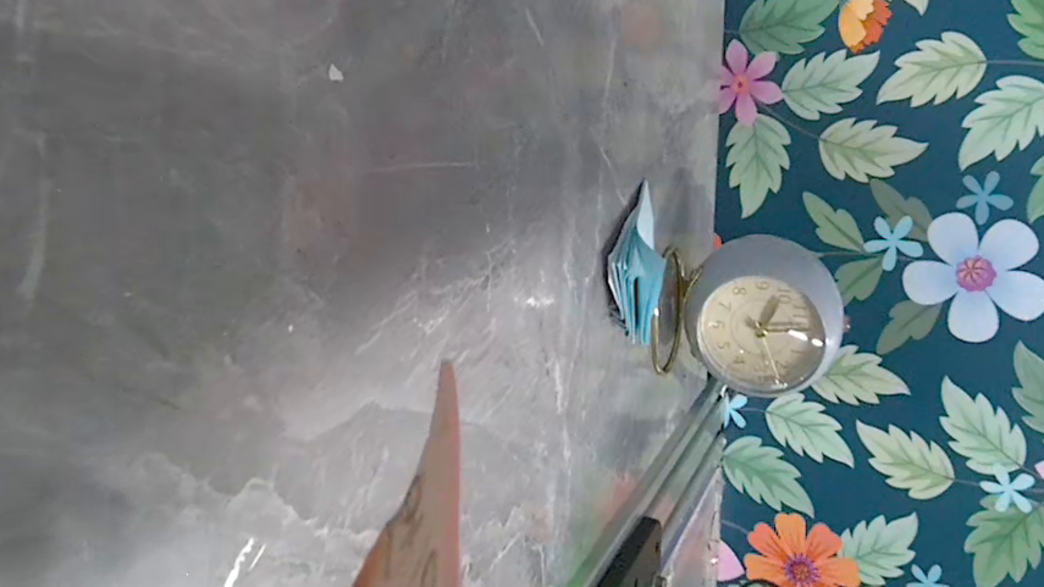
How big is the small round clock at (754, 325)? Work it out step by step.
Physical size ≈ 8.9 cm
Edge pixels: (709, 371), (820, 260)
Size in the image = √((820 - 709)² + (371 - 260)²) = 157 px
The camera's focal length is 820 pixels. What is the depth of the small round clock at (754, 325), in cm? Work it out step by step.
Distance = focal length × physical size / size in the image = 820 × 8.9 / 157 = 46.5 cm
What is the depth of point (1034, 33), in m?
0.557
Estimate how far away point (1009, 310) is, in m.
0.586
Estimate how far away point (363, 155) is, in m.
0.219
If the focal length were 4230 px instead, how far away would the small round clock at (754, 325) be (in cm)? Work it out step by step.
Distance = focal length × physical size / size in the image = 4230 × 8.9 / 157 = 239.8 cm
